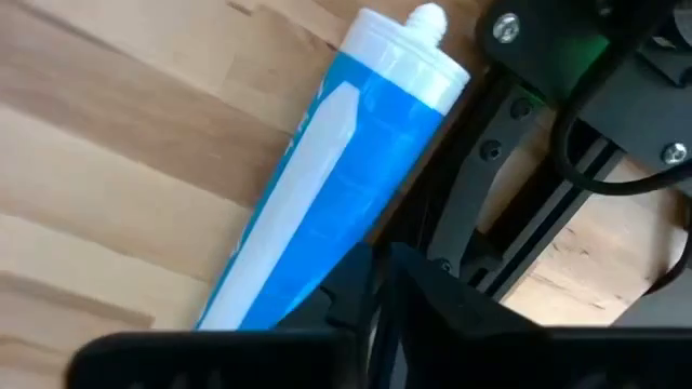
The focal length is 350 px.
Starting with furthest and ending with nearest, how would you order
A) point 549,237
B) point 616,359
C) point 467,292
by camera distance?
point 549,237
point 467,292
point 616,359

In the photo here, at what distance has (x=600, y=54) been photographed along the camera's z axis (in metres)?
0.14

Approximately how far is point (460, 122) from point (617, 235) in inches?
5.53

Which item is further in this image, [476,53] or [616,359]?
[476,53]

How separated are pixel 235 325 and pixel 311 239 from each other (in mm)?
54

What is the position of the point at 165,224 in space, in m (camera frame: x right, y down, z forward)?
(-0.097, 0.015, 0.181)

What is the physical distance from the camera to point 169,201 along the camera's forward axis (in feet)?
0.58

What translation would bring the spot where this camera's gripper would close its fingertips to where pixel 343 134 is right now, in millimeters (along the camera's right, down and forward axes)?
(-14, -40, 14)

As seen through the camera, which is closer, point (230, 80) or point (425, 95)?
point (425, 95)

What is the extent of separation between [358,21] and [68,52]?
0.400 feet

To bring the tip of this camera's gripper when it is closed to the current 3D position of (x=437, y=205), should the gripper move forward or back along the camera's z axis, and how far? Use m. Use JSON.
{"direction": "forward", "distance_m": 0.052}

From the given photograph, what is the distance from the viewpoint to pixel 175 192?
17.5cm

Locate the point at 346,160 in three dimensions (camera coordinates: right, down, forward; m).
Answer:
(-0.002, -0.012, 0.126)

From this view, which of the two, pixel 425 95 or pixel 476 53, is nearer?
pixel 425 95

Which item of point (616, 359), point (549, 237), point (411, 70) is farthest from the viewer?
point (549, 237)

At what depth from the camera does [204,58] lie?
15.2 cm

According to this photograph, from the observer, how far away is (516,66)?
142mm

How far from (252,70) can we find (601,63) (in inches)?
5.76

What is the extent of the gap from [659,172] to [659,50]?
6.5cm

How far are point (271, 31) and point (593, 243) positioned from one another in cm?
22.2

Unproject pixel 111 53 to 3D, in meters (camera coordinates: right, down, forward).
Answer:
(-0.101, -0.060, 0.146)

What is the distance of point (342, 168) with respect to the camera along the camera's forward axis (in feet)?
0.42

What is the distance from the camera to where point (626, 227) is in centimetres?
21.6

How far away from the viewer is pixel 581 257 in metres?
0.22

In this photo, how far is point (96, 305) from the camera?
0.20 metres

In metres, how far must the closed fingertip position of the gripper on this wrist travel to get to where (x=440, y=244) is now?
0.06

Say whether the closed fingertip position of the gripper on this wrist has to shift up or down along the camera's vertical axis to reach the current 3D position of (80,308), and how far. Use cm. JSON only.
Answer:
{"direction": "down", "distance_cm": 4.6}
